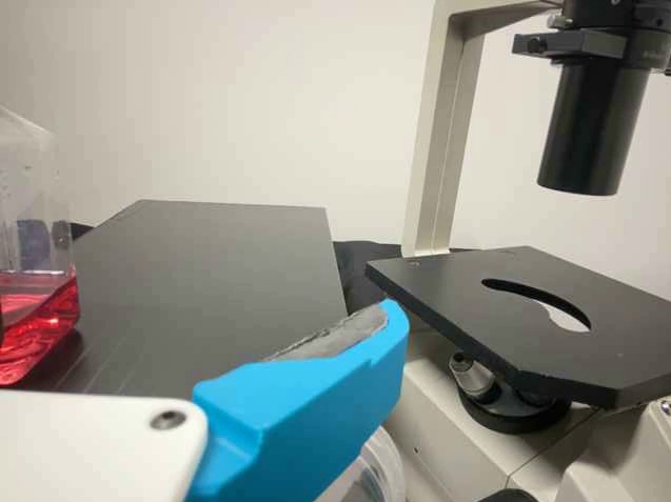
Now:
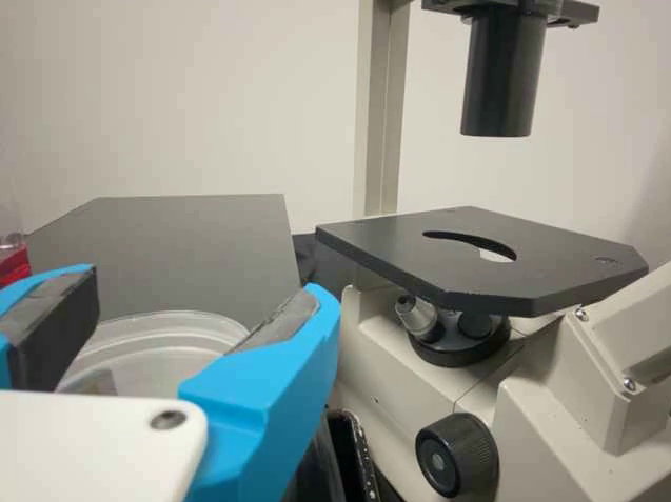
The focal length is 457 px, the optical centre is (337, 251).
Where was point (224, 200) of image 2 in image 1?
[268, 213]
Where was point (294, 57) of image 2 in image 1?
[345, 65]
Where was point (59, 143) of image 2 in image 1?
[107, 137]
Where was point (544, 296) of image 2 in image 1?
[629, 386]
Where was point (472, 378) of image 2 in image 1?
[528, 449]
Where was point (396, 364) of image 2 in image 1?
[443, 419]
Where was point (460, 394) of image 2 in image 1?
[515, 467]
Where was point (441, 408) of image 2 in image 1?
[492, 478]
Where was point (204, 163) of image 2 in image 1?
[246, 166]
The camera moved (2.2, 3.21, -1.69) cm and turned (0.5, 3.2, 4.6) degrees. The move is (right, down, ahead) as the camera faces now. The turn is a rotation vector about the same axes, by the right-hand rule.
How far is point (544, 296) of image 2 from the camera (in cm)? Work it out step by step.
In image 1: (629, 386)
Lens distortion: small
With the camera's turn undone = (629, 386) rotated by (-0.5, -3.2, -4.6) degrees = (604, 364)
Parallax in y = 364 - 296 = 68 px
Pixels from centre = 364 - 251 = 113 px
Depth = (focal length · move down - pixels from centre · move ahead) / parallax = (457 · 3.21 - 113 · (-1.69)) / 68 = (1466.97 - (-190.97)) / 68 = 1657.94 / 68 = 24.4 cm
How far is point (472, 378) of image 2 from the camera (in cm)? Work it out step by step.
In image 1: (528, 449)
Lens distortion: small
With the camera's turn undone = (528, 449) rotated by (-0.5, -3.2, -4.6) degrees = (514, 435)
Parallax in y = 435 - 378 = 57 px
Pixels from centre = 435 - 251 = 184 px
Depth = (focal length · move down - pixels from centre · move ahead) / parallax = (457 · 3.21 - 184 · (-1.69)) / 57 = (1466.97 - (-310.96)) / 57 = 1777.93 / 57 = 31.2 cm
